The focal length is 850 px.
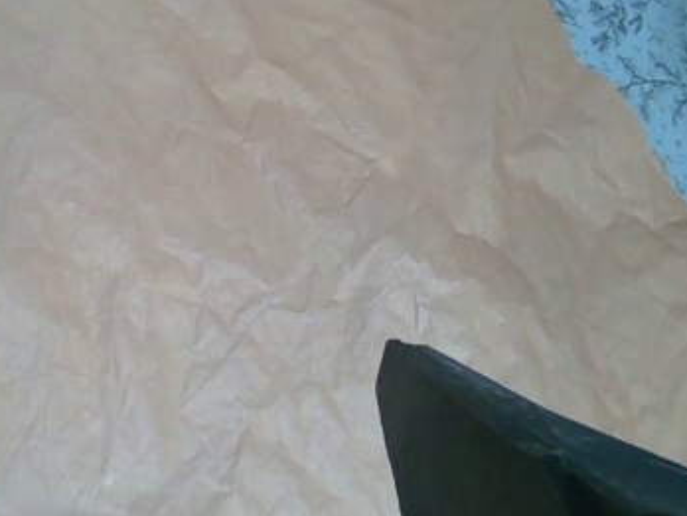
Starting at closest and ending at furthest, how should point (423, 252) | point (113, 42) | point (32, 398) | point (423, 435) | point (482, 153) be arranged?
point (423, 435) < point (32, 398) < point (113, 42) < point (423, 252) < point (482, 153)

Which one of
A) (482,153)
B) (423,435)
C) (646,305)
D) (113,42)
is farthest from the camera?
(646,305)

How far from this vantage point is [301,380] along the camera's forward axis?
40.2cm

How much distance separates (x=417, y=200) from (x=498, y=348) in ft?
0.285

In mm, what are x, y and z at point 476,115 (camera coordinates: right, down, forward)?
(71, -80, 504)

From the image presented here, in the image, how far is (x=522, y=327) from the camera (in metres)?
0.480

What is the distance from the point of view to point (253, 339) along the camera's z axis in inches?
15.39

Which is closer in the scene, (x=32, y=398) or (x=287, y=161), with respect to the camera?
(x=32, y=398)

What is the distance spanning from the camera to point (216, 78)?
40.6 centimetres

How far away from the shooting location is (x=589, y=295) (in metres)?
0.519

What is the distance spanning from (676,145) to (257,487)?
0.384 meters

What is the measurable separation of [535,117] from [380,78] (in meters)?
0.113

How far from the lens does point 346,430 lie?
41.2 cm

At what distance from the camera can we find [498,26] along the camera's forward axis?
52.9cm

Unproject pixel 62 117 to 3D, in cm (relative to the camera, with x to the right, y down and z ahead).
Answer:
(-12.2, -6.1, 35.3)

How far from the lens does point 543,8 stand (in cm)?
55.6

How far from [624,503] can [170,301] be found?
30.2 centimetres

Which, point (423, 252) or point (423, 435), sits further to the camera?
point (423, 252)

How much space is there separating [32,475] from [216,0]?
0.241m

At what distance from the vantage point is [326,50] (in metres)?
0.450

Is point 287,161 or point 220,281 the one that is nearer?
point 220,281

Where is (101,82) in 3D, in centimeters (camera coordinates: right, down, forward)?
(-10.8, -7.9, 36.8)

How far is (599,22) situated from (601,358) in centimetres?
22.4
